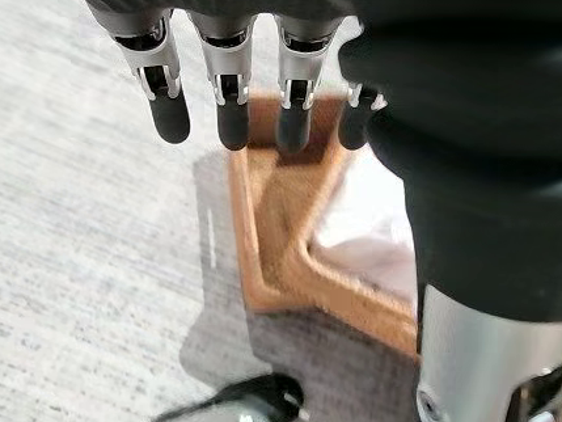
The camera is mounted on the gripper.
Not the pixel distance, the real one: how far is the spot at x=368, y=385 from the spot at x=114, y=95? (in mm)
Somewhere around 579 millimetres.
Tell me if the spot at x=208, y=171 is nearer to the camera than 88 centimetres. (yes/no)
yes
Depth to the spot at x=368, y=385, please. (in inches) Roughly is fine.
That's 21 inches.
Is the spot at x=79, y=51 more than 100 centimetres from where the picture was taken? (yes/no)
no
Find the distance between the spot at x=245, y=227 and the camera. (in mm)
Roughly 519 millimetres from the viewpoint.
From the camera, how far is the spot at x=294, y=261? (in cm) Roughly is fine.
About 38 centimetres from the camera.
